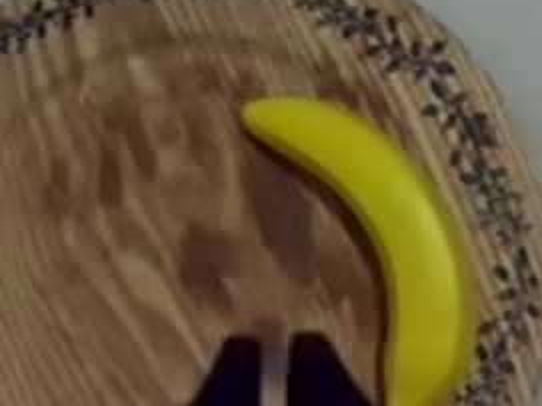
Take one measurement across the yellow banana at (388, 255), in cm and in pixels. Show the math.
Physical size ≈ 13.8 cm
Endpoints: (314, 100), (453, 388)
Size in pixels = sqrt((453 - 314)^2 + (388 - 100)^2) = 320 px
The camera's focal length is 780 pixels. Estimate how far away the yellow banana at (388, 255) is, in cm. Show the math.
Distance from the camera = focal length * physical size / size in pixels = 780 * 13.8 / 320 = 33.6 cm
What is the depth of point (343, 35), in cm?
35.8
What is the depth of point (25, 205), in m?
0.366
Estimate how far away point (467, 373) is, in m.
0.301
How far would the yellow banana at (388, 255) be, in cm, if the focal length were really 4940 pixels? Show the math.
Distance from the camera = focal length * physical size / size in pixels = 4940 * 13.8 / 320 = 213.0 cm
